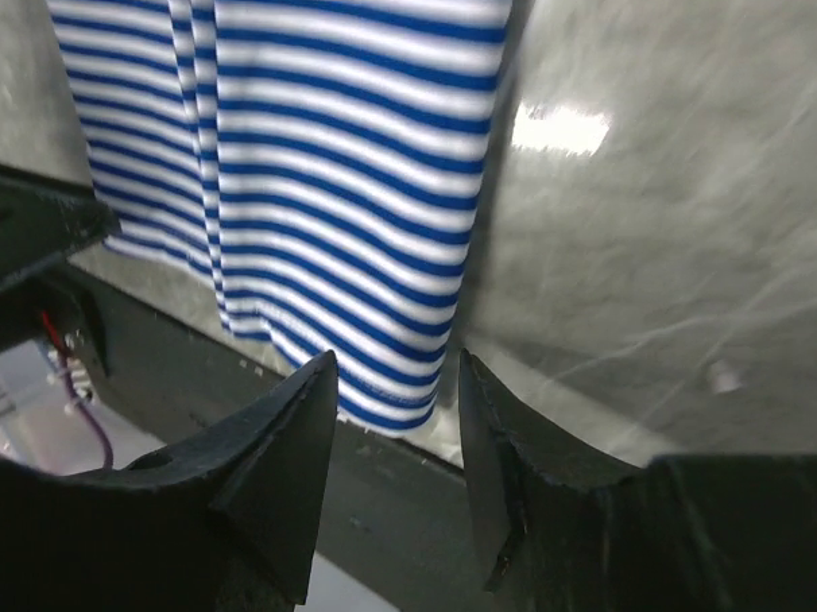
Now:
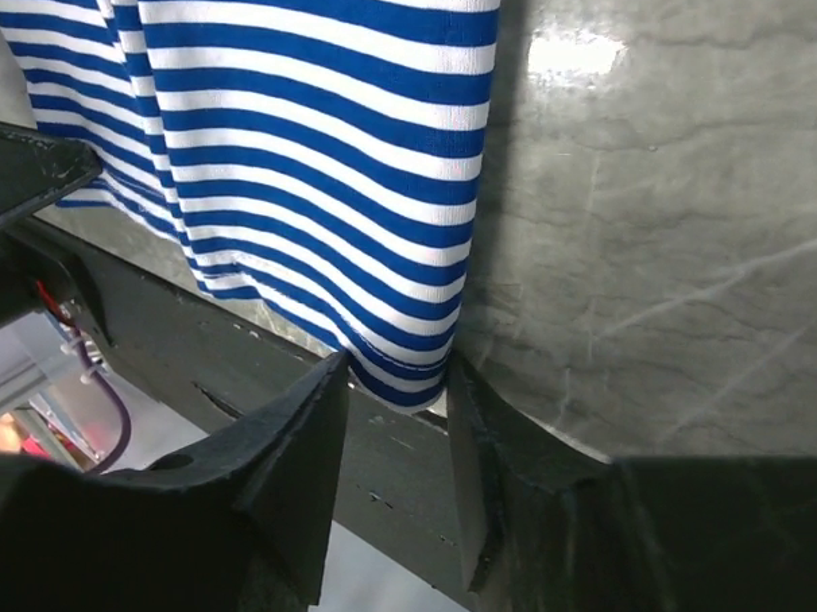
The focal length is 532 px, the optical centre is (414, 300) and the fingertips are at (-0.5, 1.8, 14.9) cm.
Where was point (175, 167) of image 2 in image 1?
[223, 230]
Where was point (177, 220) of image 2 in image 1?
[216, 272]
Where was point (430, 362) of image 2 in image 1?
[418, 396]
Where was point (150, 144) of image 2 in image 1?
[205, 210]
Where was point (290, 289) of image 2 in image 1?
[298, 334]
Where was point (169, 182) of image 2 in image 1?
[215, 241]
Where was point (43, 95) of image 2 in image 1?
[103, 158]
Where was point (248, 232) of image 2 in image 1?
[275, 286]
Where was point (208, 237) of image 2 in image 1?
[238, 288]
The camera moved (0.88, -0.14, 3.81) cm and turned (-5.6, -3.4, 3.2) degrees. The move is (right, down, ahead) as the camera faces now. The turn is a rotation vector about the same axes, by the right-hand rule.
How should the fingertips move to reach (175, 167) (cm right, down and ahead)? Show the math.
Match in image 1: (223, 230)
Lens distortion: small
Corrected for the turn = (223, 230) rotated by (5.6, 3.4, -3.2) degrees = (250, 188)
Shift in x = 250 - 175 = 75 px
Pixels from centre = 250 - 414 = -164 px
Depth = (focal length * move right - pixels from centre * move ahead) / shift = (532 * 0.88 - (-164) * 3.81) / 75 = (468.16 - (-624.84)) / 75 = 1093 / 75 = 14.6 cm
Right of the camera = (x - centre x) * depth / focal length = (175 - 414) * 14.6 / 532 = -6.6 cm
Down from the camera = (y - centre y) * depth / focal length = (167 - 300) * 14.6 / 532 = -3.6 cm
From the fingertips = (right, down, depth) - fingertips = (-6.6, -3.6, 14.6) - (-0.5, 1.8, 14.9) = (-6.1, -5.4, -0.3) cm
Between the fingers? no
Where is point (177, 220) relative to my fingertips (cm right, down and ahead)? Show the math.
Match in image 1: (216, 272)
Lens distortion: small
Corrected for the turn = (216, 272) rotated by (5.6, 3.4, -3.2) degrees = (247, 231)
Shift in x = 247 - 177 = 70 px
Pixels from centre = 247 - 414 = -167 px
Depth = (focal length * move right - pixels from centre * move ahead) / shift = (532 * 0.88 - (-167) * 3.81) / 70 = (468.16 - (-636.27)) / 70 = 1104.43 / 70 = 15.8 cm
Right of the camera = (x - centre x) * depth / focal length = (177 - 414) * 15.8 / 532 = -7.0 cm
Down from the camera = (y - centre y) * depth / focal length = (220 - 300) * 15.8 / 532 = -2.4 cm
From the fingertips = (right, down, depth) - fingertips = (-7.0, -2.4, 15.8) - (-0.5, 1.8, 14.9) = (-6.5, -4.2, 0.9) cm
Between the fingers? no
